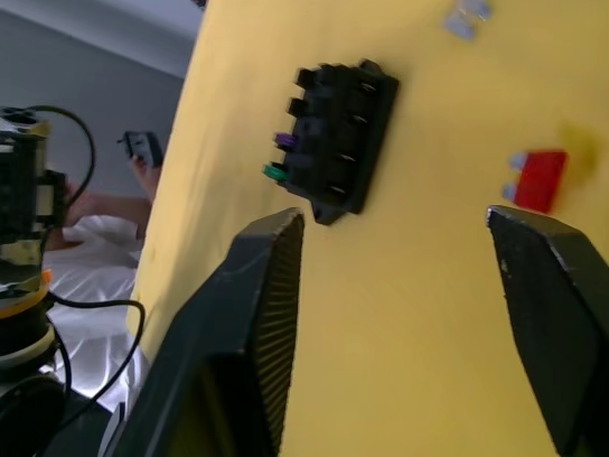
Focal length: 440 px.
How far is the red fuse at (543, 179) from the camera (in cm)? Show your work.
Actual span ~ 1.2 cm
Edge pixels: (519, 171), (558, 184)
Apparent span = sqrt((558 - 519)**2 + (184 - 171)**2) = 41 px
Distance from the camera = focal length * actual span / apparent span = 440 * 1.2 / 41 = 12.9 cm
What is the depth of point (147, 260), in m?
0.66
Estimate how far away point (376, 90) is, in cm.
20.3
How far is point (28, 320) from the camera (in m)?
0.37
